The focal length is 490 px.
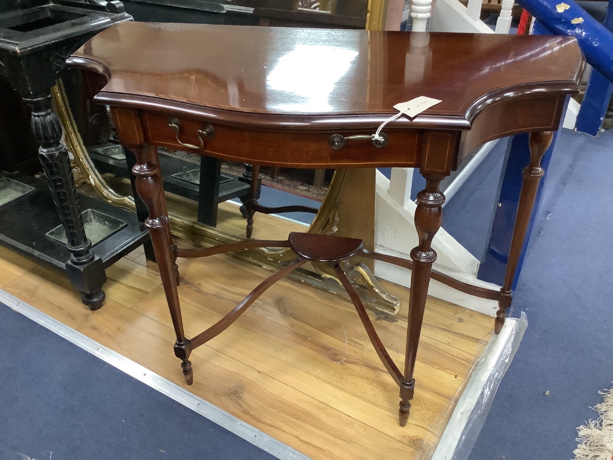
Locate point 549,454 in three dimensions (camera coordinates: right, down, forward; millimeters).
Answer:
(547, 506, 1108)

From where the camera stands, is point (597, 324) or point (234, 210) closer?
point (597, 324)

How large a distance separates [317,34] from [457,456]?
1015 mm

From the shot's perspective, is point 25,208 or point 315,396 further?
point 25,208

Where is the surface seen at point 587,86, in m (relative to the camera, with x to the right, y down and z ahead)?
(1.40, -0.72, 2.46)

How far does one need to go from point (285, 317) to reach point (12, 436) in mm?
746

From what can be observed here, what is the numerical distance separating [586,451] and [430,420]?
13.6 inches

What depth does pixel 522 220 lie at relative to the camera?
1.20 meters

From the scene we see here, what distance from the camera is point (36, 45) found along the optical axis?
111 cm

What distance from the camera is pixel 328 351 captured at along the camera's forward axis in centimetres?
137

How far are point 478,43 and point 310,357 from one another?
886 millimetres

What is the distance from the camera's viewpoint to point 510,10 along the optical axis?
71.6 inches

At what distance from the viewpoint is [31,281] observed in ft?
5.33

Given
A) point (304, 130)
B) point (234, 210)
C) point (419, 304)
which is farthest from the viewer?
point (234, 210)

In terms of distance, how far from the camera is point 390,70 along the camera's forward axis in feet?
3.08

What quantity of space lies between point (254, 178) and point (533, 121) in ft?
3.20

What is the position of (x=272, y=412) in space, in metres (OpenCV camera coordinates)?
(-0.08, 0.45, 1.21)

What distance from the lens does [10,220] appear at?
5.49 feet

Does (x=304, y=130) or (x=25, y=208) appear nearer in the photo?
(x=304, y=130)

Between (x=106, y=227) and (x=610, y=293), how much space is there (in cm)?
165

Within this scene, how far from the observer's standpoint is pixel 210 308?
152cm

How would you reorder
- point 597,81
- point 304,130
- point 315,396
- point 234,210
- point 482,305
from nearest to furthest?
point 304,130 → point 315,396 → point 482,305 → point 234,210 → point 597,81

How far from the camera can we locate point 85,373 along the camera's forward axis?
1.32 meters
